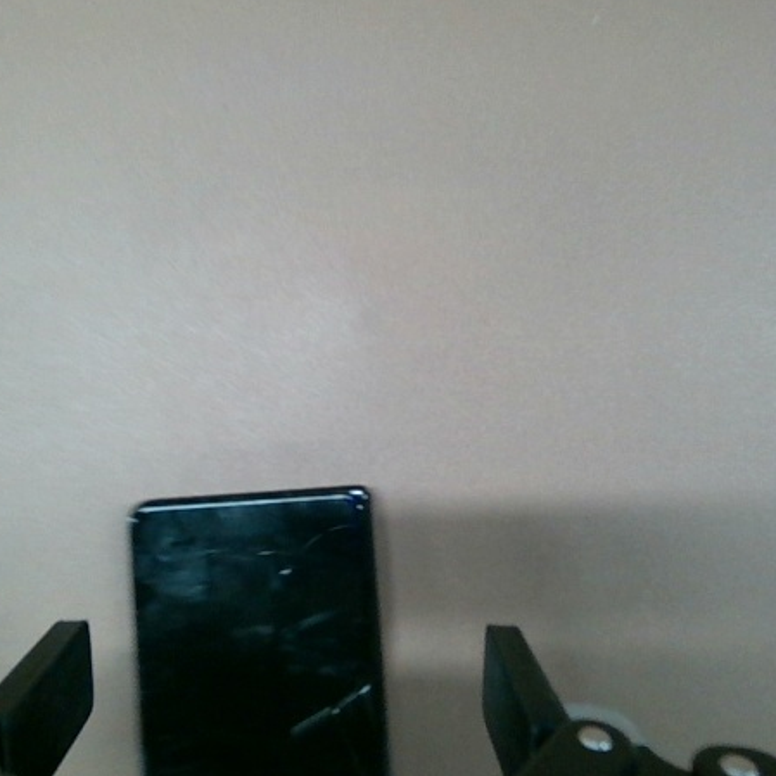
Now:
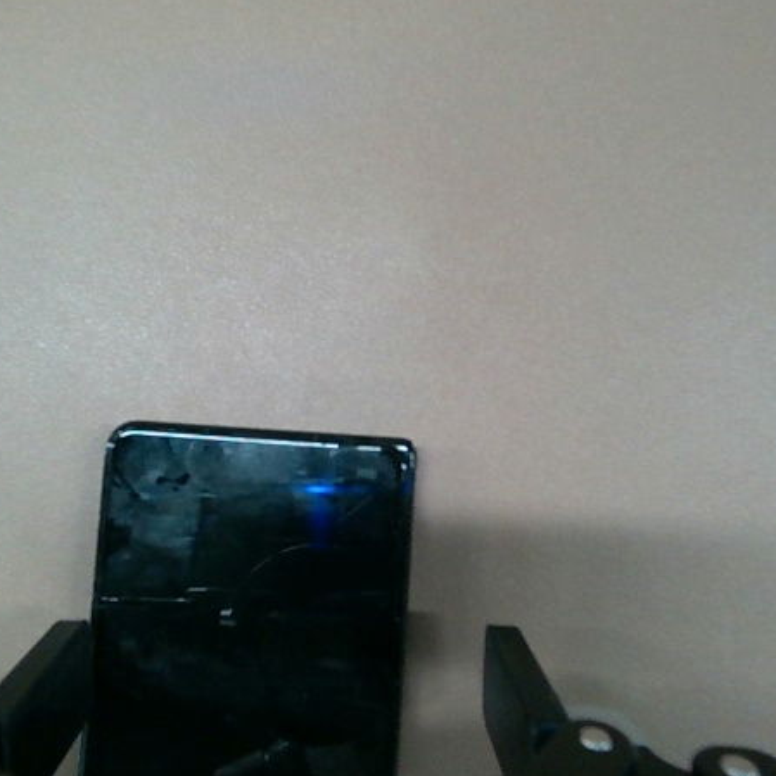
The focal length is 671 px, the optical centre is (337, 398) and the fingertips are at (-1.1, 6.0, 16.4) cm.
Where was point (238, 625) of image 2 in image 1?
[248, 649]
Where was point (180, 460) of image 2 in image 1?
[186, 527]
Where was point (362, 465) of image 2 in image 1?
[327, 511]
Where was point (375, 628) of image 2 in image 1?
[357, 638]
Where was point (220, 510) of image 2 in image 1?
[222, 561]
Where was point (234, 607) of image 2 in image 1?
[242, 636]
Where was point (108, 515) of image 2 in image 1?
[137, 577]
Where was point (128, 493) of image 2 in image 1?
[150, 558]
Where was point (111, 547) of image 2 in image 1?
[143, 601]
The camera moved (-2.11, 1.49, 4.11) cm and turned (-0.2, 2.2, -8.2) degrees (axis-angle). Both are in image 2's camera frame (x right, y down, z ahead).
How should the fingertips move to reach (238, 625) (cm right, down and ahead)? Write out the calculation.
In image 1: (248, 649)
Lens distortion: small
With the camera's turn undone = (248, 649) rotated by (0.2, -2.2, 8.2) degrees = (187, 631)
Disparity in x = 187 - 238 = -51 px
Pixels from centre = 187 - 337 = -150 px
Depth = (focal length × move right - pixels from centre × move ahead) / disparity = (671 × (-2.11) - (-150) × 4.11) / (-51) = (-1415.81 - (-616.5)) / (-51) = -799.31 / (-51) = 15.7 cm
Right of the camera = (x - centre x) × depth / focal length = (238 - 337) × 15.7 / 671 = -2.3 cm
Down from the camera = (y - centre y) × depth / focal length = (625 - 398) × 15.7 / 671 = 5.3 cm
Offset = (right, down, depth) - fingertips = (-2.3, 5.3, 15.7) - (-1.1, 6.0, 16.4) = (-1.2, -0.7, -0.7) cm
Would closing now pinch that exact spot? yes
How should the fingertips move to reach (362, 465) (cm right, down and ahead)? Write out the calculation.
In image 1: (327, 511)
Lens distortion: small
With the camera's turn undone = (327, 511) rotated by (0.2, -2.2, 8.2) degrees = (285, 504)
Disparity in x = 285 - 362 = -77 px
Pixels from centre = 285 - 337 = -52 px
Depth = (focal length × move right - pixels from centre × move ahead) / disparity = (671 × (-2.11) - (-52) × 4.11) / (-77) = (-1415.81 - (-213.72)) / (-77) = -1202.09 / (-77) = 15.6 cm
Right of the camera = (x - centre x) × depth / focal length = (362 - 337) × 15.6 / 671 = 0.6 cm
Down from the camera = (y - centre y) × depth / focal length = (465 - 398) × 15.6 / 671 = 1.6 cm
Offset = (right, down, depth) - fingertips = (0.6, 1.6, 15.6) - (-1.1, 6.0, 16.4) = (1.7, -4.4, -0.8) cm
Would closing now pinch that exact spot? no
